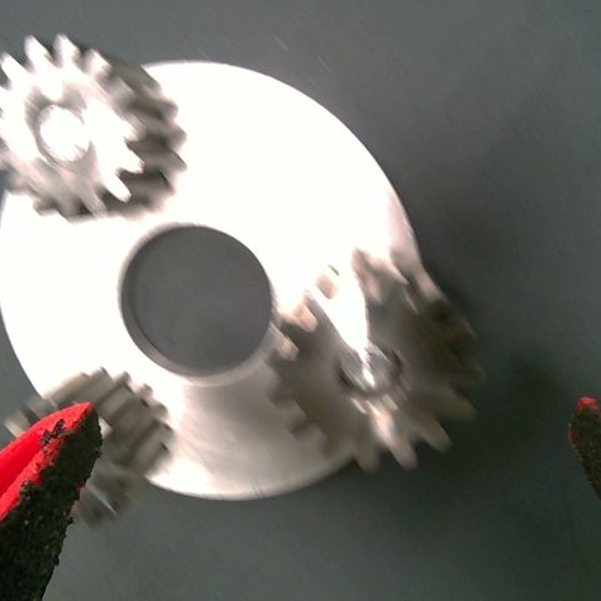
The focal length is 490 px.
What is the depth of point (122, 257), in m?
0.149
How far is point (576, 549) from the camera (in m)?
0.154
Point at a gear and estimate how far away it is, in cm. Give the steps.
Position in the image: (89, 136)
Edge pixels: (50, 208), (108, 59)
Size in the image = √((108 − 50)² + (208 − 59)²) = 160 px
True size ≈ 4.0 cm
Distance from the camera = focal length × true size ÷ size in the image = 490 × 4.0 ÷ 160 = 12.2 cm
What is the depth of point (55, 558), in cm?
8.0
